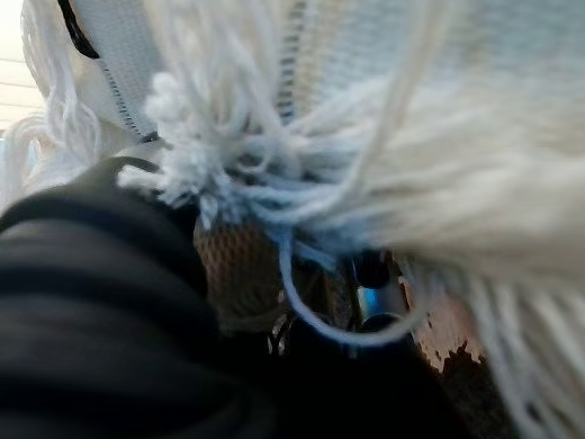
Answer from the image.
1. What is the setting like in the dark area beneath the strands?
A cluttered, shadowy space
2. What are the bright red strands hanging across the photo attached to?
The strands aren't bright red; they are whitish, and they hang by a pale woven cloth.
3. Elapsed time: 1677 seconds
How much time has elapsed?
1677 seconds
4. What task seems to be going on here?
Possibly handling a fringed textile
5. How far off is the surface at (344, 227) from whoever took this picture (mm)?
The surface at (344, 227) sits about 72mm away.
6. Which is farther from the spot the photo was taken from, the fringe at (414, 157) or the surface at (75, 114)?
I think the surface at (75, 114).
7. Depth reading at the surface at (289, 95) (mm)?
Depth: 70mm.
